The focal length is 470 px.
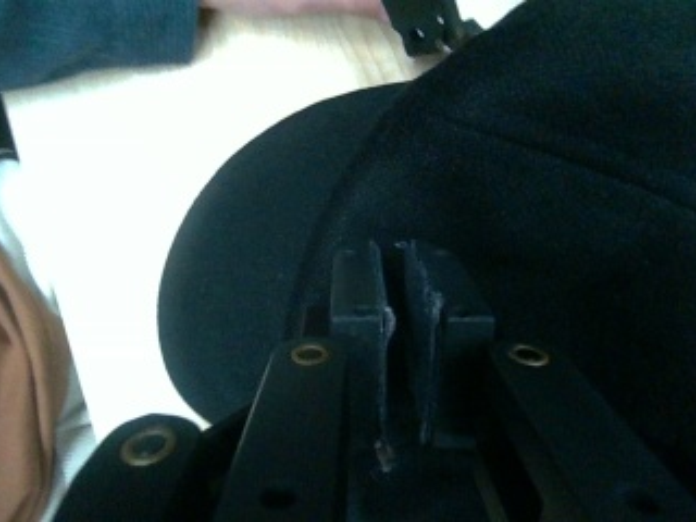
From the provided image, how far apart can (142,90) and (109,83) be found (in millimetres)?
21

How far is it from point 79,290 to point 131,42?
0.532ft

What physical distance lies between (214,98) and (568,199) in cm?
25.5

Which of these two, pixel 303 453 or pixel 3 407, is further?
pixel 3 407

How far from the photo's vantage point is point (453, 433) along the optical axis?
8.5 centimetres

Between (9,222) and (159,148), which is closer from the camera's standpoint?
(159,148)

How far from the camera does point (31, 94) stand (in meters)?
0.30

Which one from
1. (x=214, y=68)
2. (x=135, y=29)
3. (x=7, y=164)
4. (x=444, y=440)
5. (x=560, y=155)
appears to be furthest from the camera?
(x=7, y=164)

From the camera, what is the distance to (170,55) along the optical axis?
292 mm

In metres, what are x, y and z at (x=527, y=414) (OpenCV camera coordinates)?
(0.024, 0.020, 0.063)

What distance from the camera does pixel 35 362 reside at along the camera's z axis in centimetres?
33.3

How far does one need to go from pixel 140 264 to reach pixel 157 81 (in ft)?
0.40

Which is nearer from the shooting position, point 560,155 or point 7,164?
point 560,155

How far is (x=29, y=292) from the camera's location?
332mm

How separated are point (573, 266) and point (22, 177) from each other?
1.171 feet

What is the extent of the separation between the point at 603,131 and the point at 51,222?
12.71 inches

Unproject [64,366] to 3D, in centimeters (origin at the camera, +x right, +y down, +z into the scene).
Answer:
(-21.4, 8.0, 35.2)

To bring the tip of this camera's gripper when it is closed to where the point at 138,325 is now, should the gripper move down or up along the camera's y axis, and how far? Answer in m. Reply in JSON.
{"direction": "down", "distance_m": 0.037}

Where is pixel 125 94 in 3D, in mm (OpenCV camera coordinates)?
(-145, -108, 303)

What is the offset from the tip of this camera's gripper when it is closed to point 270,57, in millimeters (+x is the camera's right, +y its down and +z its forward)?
(-58, -140, 197)

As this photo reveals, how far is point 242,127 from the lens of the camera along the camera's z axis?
0.31 m

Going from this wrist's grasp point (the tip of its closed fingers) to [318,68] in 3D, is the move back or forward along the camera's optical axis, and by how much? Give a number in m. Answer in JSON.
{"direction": "forward", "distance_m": 0.200}

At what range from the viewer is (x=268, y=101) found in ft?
1.02

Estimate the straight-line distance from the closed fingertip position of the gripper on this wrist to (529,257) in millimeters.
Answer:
43

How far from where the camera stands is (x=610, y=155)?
0.11 metres

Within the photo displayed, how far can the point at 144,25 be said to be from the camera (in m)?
0.27

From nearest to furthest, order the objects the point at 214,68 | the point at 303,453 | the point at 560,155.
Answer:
the point at 303,453, the point at 560,155, the point at 214,68
